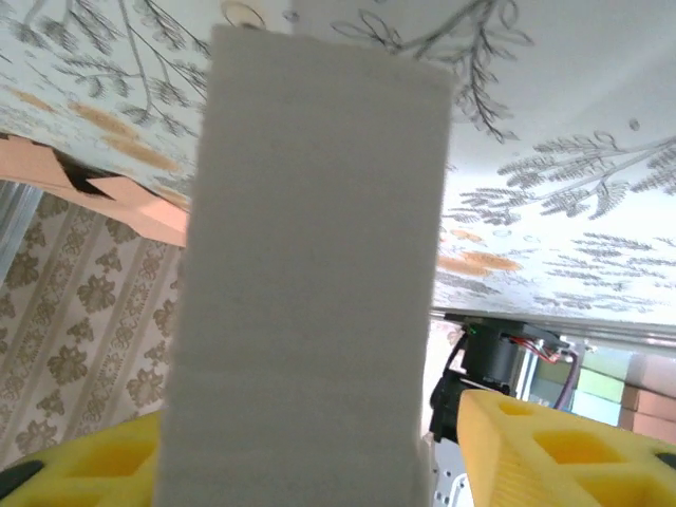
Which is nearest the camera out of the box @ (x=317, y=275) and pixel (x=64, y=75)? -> box @ (x=317, y=275)
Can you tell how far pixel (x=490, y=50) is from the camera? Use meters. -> 0.070
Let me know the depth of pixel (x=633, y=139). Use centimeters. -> 8.1
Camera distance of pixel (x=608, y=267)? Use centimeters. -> 16.3
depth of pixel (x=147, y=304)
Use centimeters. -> 77.0
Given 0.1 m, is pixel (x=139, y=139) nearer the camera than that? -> no
